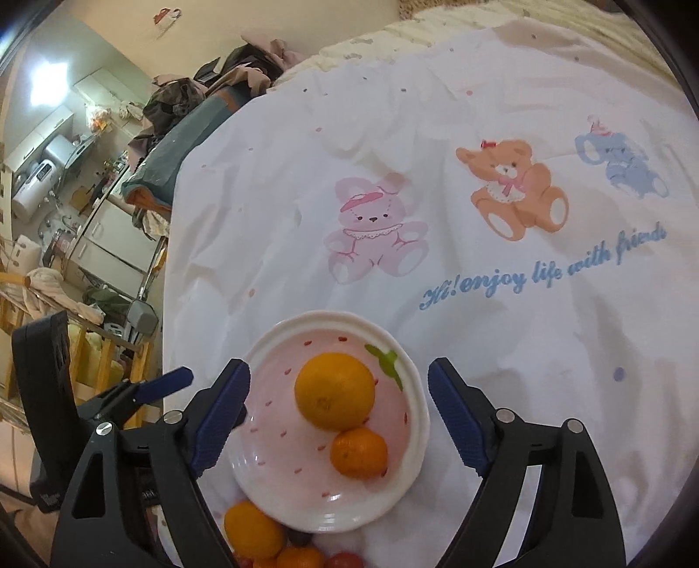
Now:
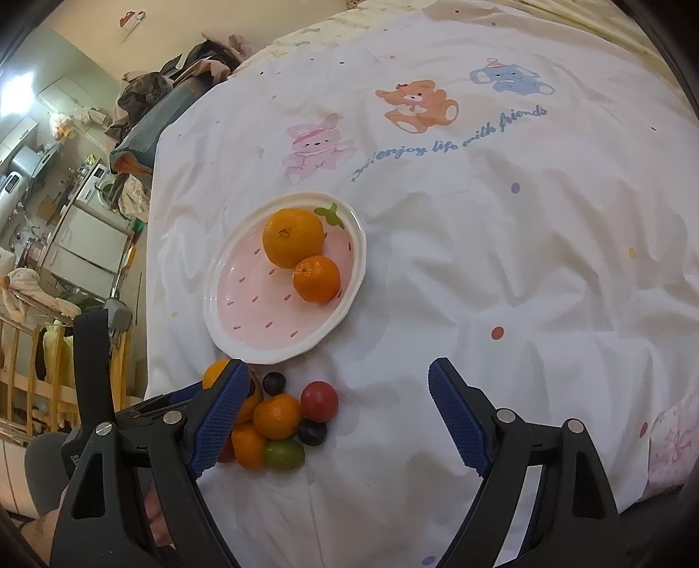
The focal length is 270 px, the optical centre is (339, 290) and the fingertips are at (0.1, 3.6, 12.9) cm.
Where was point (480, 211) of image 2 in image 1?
[575, 402]
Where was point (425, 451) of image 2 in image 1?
out of view
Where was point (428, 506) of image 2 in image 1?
out of view
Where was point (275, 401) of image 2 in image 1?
[301, 555]
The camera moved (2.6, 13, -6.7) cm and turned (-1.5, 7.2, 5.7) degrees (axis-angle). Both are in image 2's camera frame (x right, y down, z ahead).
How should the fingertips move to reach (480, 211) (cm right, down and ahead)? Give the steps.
In image 1: (575, 402)
Lens distortion: too large to triangulate
Depth ~ 20.9 cm
Right of the camera ~ 12.6 cm
Down from the camera ~ -7.1 cm
From the fingertips = (right, down, depth) - fingertips = (12.6, -7.1, 20.9) - (0.1, 3.6, 12.9) = (12.5, -10.7, 8.0) cm
Between the fingers? no
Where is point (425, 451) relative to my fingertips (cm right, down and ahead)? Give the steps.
In image 1: out of view, so can't triangulate
Depth ~ 14.2 cm
Right of the camera ~ 5.5 cm
Down from the camera ~ 10.1 cm
From the fingertips = (right, down, depth) - fingertips = (5.5, 10.1, 14.2) - (0.1, 3.6, 12.9) = (5.4, 6.5, 1.3) cm
Between the fingers? no
